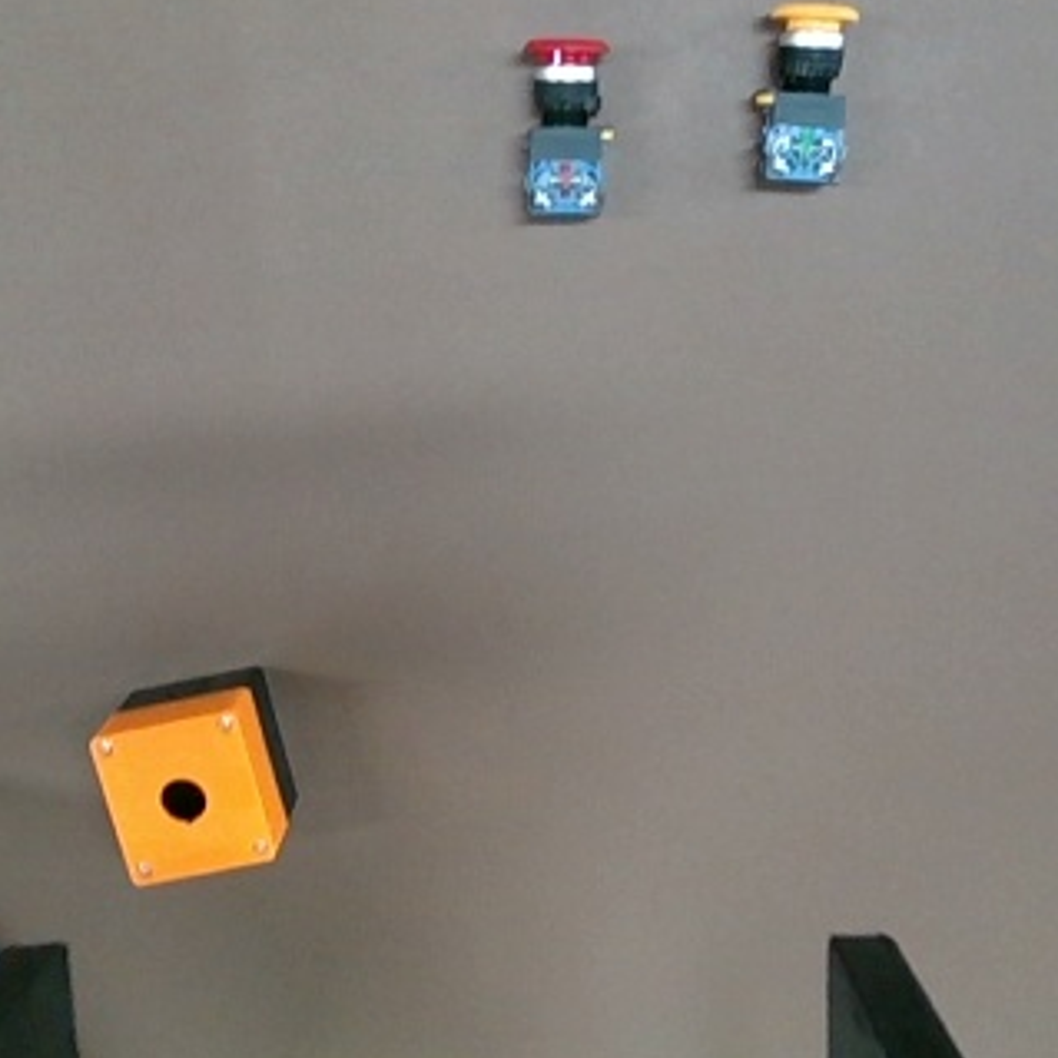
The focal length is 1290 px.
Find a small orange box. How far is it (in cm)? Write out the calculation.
Position in the image: (190, 764)
Edge pixels: (107, 801), (284, 757)
Apparent size = sqrt((284 - 107)^2 + (801 - 757)^2) = 182 px
Actual size ≈ 8.4 cm
Depth = focal length * actual size / apparent size = 1290 * 8.4 / 182 = 59.5 cm
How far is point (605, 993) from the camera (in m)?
0.691
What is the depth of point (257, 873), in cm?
67.6
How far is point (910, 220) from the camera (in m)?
0.605
